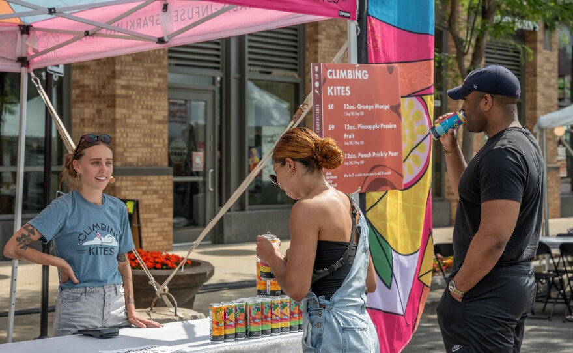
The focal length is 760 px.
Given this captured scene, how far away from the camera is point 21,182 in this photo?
6223 mm

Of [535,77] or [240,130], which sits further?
[535,77]

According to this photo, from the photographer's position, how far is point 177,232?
13.7m

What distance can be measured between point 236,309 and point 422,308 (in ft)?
6.48

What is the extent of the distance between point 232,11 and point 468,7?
7.14 m

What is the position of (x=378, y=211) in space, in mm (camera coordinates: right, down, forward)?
(624, 240, 5117)

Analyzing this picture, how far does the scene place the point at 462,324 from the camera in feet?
10.9

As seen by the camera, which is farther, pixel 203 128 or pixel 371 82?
pixel 203 128

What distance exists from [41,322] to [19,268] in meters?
5.33

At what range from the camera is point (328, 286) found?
3.04 metres

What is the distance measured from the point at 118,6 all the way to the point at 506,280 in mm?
4088

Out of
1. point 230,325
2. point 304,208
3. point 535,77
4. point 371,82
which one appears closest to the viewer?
point 304,208

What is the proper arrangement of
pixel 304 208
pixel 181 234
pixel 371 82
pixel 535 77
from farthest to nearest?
pixel 535 77 → pixel 181 234 → pixel 371 82 → pixel 304 208

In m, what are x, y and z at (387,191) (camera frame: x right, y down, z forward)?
(0.70, 0.11, 5.20)

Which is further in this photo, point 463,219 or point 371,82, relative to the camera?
point 371,82

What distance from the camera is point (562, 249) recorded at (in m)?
9.04

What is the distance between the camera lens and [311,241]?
292 cm

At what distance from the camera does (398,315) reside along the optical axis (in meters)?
5.11

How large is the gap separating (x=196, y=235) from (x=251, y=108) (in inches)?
109

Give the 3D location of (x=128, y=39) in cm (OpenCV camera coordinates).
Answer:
(-129, -112, 618)

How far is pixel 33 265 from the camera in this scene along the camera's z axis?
11562mm

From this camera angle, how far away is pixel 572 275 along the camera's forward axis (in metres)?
11.4

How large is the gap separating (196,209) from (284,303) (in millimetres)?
10291
